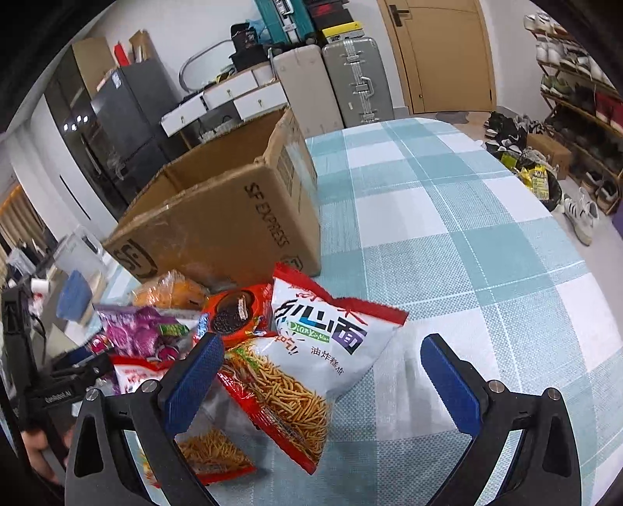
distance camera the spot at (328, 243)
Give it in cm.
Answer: 24.0 centimetres
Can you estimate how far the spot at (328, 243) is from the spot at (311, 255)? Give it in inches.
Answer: 1.9 inches
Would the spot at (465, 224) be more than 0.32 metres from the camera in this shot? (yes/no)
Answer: no
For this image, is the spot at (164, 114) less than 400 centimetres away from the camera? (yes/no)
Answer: yes
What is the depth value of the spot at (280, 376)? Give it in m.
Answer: 0.111 metres
